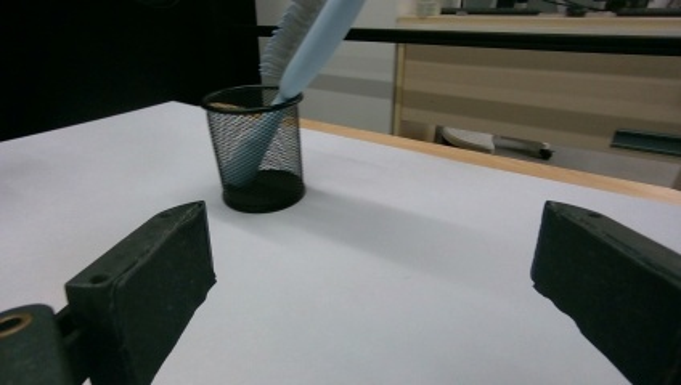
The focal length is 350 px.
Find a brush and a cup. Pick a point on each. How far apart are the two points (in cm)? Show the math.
Brush: at (301, 71), depth ≈ 26.0 cm
Cup: at (254, 125), depth ≈ 28.0 cm
Difference in the image plane ≈ 5.4 cm
Depth difference = 28.0 − 26.0 = 2.0 cm
Straight-line distance = √(difference in the image plane² + depth difference²) = √(5.4² + 2.0²) = 5.8 cm
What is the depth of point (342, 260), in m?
0.259
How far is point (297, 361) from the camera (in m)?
0.186
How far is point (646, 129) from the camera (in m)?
1.116
